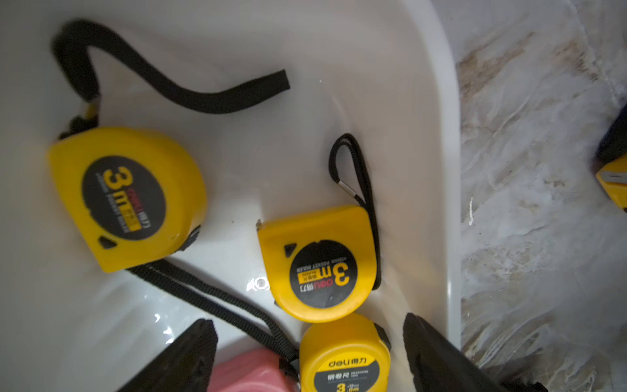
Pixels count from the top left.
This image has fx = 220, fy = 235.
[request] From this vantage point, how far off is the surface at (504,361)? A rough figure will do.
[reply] Somewhere near 18 centimetres.
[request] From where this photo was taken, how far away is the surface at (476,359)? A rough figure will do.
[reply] Roughly 18 centimetres.
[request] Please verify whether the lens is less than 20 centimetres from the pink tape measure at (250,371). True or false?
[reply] True
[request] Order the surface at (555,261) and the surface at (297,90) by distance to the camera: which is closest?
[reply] It's the surface at (297,90).
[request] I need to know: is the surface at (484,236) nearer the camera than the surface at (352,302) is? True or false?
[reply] False
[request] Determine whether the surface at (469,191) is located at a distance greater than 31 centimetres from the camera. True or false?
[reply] False
